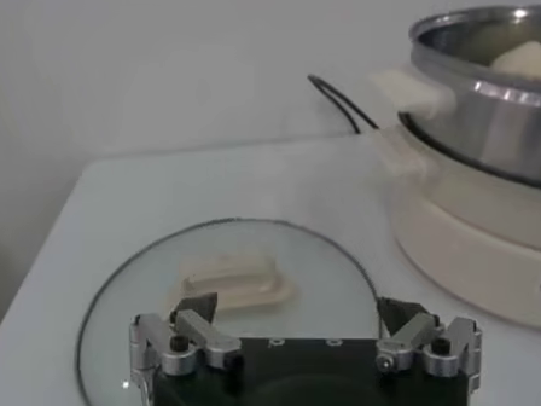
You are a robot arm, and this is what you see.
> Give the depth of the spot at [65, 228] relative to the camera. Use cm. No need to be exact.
About 51 cm
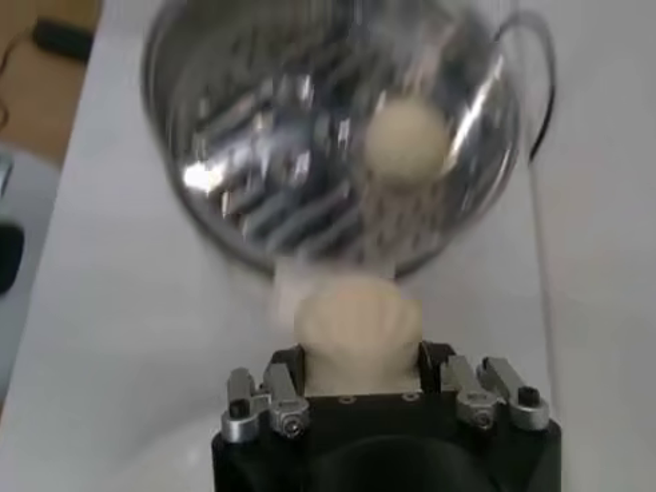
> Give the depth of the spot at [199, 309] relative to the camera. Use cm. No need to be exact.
About 48 cm
